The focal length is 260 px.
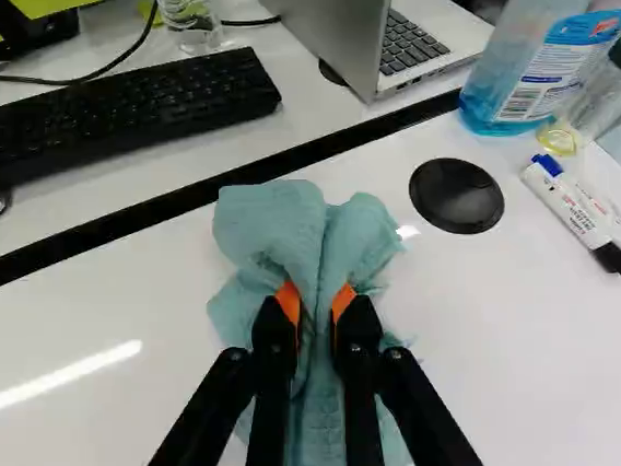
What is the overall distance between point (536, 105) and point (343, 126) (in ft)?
0.62

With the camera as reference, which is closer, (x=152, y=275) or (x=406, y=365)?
(x=406, y=365)

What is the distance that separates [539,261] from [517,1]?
0.709 feet

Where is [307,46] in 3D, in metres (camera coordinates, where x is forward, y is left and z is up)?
(0.357, 0.003, 0.249)

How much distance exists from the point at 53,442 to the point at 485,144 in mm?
455

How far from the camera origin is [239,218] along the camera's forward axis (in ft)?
0.54

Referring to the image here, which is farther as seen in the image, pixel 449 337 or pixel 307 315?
pixel 449 337

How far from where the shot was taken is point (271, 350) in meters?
0.12

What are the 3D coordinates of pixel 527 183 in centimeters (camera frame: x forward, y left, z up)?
(25.3, -21.5, 4.9)

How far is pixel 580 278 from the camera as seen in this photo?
0.694 ft

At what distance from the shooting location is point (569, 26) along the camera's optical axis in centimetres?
19.0

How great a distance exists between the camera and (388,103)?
30.9cm

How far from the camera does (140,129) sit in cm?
26.2

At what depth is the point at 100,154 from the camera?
26.5 centimetres

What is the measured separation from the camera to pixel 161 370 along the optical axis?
190 mm

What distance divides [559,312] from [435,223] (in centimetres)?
11.8

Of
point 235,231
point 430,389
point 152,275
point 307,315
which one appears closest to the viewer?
point 430,389

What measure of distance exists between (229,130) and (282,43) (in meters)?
0.17

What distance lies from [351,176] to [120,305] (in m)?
0.24

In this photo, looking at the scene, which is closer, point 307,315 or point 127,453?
point 307,315

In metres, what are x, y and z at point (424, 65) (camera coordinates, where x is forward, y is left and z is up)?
(0.312, -0.135, 0.198)

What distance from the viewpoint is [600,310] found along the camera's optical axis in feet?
0.65

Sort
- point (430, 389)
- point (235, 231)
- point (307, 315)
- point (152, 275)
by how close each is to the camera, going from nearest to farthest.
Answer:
point (430, 389)
point (307, 315)
point (235, 231)
point (152, 275)
